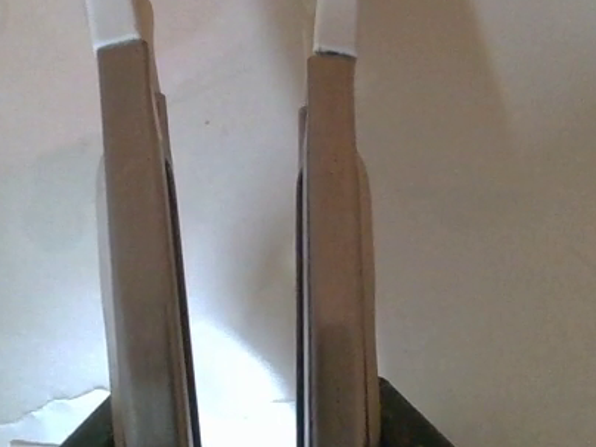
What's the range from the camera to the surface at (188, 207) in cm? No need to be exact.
roughly 17 centimeters
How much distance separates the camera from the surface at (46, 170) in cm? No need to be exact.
roughly 18 centimeters
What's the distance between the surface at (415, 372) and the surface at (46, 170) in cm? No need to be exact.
roughly 13 centimeters
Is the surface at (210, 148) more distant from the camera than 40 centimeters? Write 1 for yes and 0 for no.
0
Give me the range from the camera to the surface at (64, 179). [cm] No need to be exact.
roughly 18 centimeters
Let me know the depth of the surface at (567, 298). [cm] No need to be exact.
roughly 15 centimeters
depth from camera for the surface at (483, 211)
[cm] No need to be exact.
roughly 15 centimeters
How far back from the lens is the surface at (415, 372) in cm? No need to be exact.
roughly 16 centimeters
